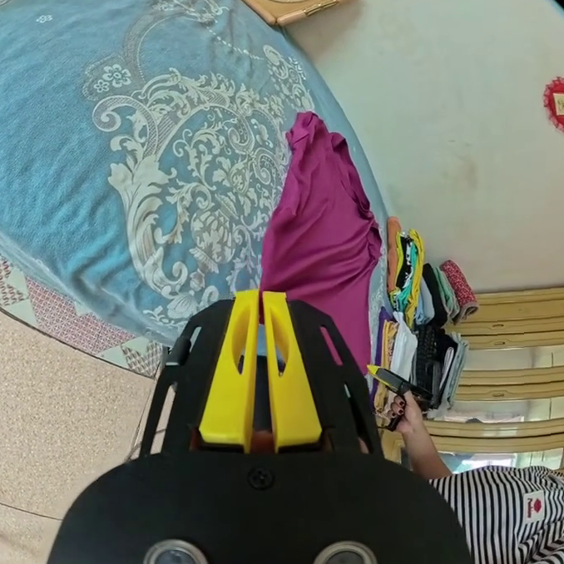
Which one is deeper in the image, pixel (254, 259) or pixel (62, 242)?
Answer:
pixel (254, 259)
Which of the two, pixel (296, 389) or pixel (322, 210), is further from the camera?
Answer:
pixel (322, 210)
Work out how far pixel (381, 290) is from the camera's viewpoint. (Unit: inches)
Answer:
43.9
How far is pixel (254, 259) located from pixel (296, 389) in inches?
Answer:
13.1
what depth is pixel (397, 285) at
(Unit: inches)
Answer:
47.5
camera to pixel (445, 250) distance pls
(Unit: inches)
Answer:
64.1
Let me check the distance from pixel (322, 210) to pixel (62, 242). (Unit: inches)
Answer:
23.2
